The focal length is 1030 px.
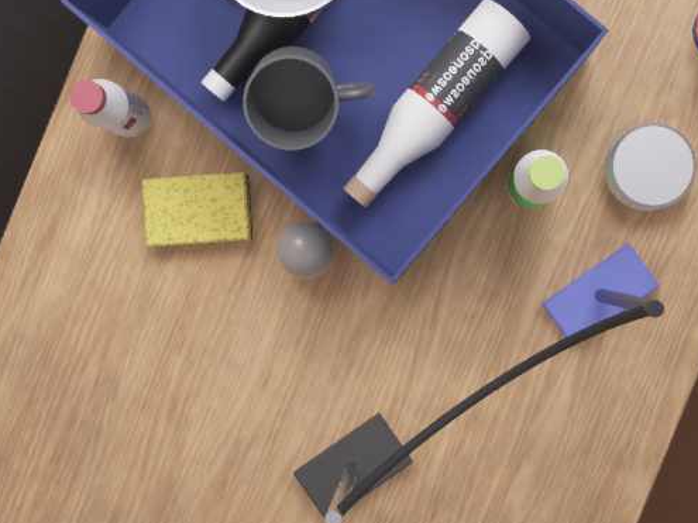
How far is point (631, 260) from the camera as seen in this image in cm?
101.4

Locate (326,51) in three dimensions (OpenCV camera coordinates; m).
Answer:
(-0.023, -0.214, 1.050)

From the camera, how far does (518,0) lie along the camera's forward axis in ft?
3.384

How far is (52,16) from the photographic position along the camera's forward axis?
133.0 centimetres

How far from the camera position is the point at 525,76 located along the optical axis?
1.033 meters

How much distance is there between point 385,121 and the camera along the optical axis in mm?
1045

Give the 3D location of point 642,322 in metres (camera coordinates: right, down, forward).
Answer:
(0.295, 0.061, 1.029)

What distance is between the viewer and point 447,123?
0.991 m

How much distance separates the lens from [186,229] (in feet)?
3.415

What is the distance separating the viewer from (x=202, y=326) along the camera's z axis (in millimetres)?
1065

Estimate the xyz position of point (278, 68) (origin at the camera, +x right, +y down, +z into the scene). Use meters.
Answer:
(-0.069, -0.189, 1.010)

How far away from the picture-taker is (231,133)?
105.8 cm
